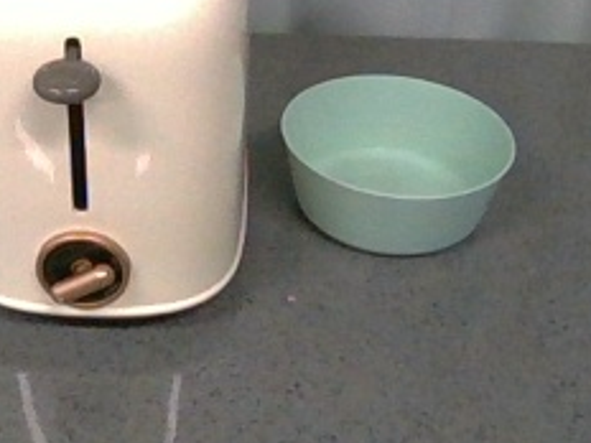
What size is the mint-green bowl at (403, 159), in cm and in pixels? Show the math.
Actual size ≈ 11.3 cm
Opposite edges: (291, 164), (510, 164)
Apparent size = 510 - 291 = 219 px
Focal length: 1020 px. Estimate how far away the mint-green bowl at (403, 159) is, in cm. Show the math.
Distance = focal length * actual size / apparent size = 1020 * 11.3 / 219 = 52.6 cm
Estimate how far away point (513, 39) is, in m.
0.74
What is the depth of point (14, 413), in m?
0.41
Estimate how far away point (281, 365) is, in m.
0.44
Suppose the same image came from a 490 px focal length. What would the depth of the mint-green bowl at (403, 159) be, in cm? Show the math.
Distance = focal length * actual size / apparent size = 490 * 11.3 / 219 = 25.3 cm
